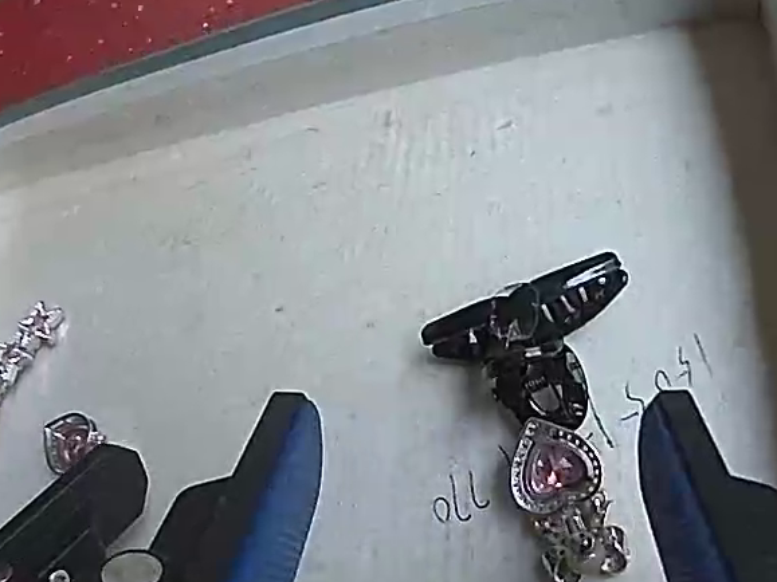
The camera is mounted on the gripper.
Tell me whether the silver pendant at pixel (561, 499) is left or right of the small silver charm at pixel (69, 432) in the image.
right
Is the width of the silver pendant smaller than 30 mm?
yes
